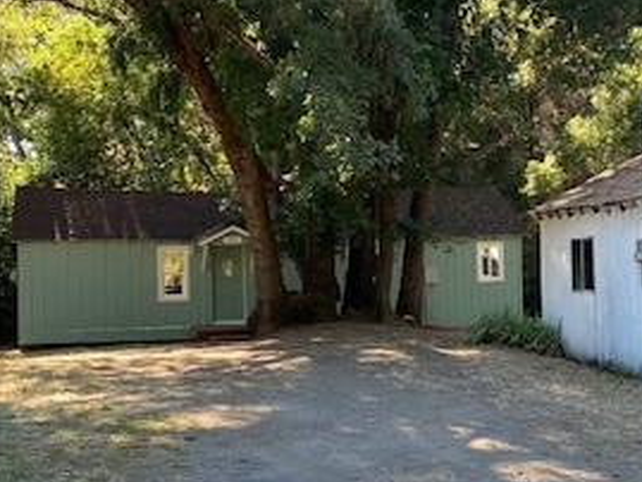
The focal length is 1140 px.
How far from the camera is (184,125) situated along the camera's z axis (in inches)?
1170

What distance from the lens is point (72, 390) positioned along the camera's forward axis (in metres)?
13.5

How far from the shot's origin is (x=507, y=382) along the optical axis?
13.2 meters

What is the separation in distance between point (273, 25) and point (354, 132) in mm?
1970

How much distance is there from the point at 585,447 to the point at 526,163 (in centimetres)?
1911

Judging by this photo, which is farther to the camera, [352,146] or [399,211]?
[399,211]

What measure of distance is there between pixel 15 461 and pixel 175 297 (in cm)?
1720

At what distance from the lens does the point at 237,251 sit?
25.9 m

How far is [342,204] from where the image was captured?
2084 centimetres

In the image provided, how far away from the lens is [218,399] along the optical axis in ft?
39.4

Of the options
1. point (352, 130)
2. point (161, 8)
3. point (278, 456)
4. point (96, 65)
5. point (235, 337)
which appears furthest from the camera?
point (96, 65)

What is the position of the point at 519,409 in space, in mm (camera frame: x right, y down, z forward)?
(1944, 1651, 11019)

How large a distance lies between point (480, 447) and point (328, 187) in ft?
37.3

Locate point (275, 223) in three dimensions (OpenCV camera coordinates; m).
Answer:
(-0.86, -0.35, 22.47)

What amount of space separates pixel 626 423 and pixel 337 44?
264 inches

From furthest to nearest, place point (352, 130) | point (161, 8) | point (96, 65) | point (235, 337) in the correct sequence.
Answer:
1. point (96, 65)
2. point (235, 337)
3. point (161, 8)
4. point (352, 130)

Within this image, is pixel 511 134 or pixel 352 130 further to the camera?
pixel 511 134

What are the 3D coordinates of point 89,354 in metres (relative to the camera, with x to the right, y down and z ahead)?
(-4.00, 1.98, 20.31)

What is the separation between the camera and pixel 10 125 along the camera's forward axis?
29.9 meters

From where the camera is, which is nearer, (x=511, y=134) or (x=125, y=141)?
(x=511, y=134)

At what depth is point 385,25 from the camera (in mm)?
14562

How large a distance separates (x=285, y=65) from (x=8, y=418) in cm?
644

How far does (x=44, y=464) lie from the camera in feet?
27.4
